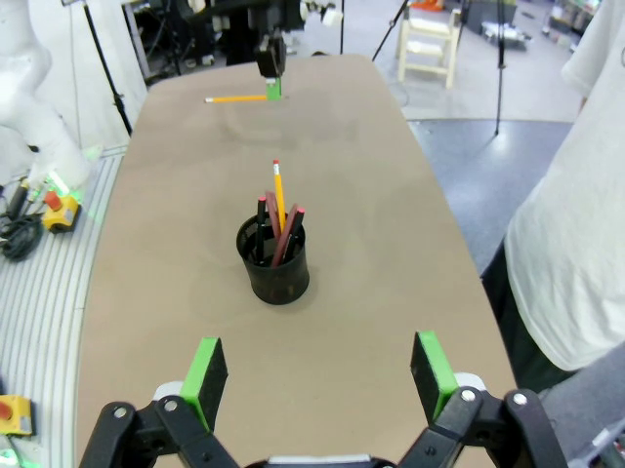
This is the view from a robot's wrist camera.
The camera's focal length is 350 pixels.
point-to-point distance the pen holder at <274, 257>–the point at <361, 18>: 3746 millimetres
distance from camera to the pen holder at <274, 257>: 431 millimetres
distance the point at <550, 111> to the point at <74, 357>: 3228 millimetres
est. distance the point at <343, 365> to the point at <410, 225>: 242 millimetres
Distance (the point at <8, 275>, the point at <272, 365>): 765 millimetres
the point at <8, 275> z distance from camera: 660 millimetres
